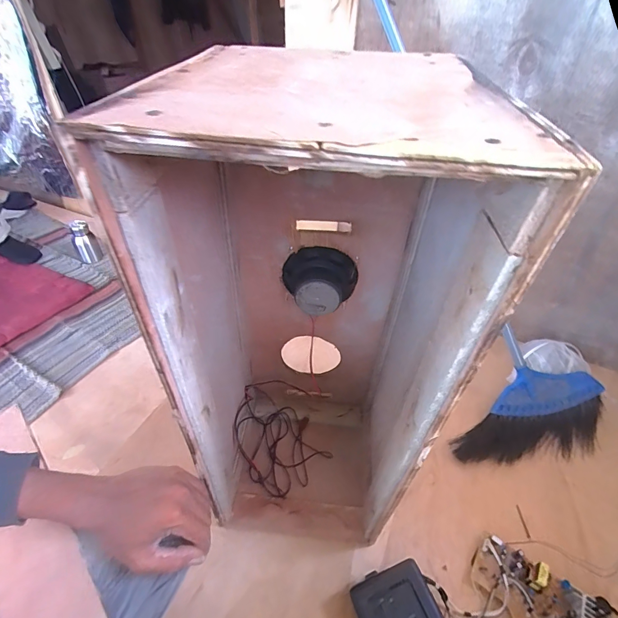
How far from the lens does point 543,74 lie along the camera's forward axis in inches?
23.89

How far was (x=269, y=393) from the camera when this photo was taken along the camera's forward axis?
754 mm

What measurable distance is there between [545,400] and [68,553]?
847mm

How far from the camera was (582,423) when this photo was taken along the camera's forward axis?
0.739 metres

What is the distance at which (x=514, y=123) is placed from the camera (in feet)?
0.671

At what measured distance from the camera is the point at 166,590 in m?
0.413

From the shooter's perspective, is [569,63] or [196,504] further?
[569,63]

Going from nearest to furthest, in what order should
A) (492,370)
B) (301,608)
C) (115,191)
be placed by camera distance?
(115,191)
(301,608)
(492,370)

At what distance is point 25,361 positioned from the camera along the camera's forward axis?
0.849m

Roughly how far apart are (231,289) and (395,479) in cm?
32.9

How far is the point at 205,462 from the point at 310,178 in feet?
1.254

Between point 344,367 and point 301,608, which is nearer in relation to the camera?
point 301,608

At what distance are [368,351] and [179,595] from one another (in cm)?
48.7

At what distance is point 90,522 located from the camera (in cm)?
37.2

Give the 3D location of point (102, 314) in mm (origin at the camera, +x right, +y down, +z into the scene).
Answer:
(-587, 16, 994)

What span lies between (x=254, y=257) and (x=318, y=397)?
0.378 m

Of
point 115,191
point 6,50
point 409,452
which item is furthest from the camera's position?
point 6,50

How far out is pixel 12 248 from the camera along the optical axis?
1191 mm

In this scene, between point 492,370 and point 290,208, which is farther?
point 492,370

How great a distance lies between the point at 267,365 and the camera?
684 mm

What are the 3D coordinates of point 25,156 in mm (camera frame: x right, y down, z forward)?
(-1094, -588, 1351)

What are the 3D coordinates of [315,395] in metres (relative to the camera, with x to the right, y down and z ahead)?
(0.013, 0.189, 0.764)

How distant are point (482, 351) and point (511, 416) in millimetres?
606
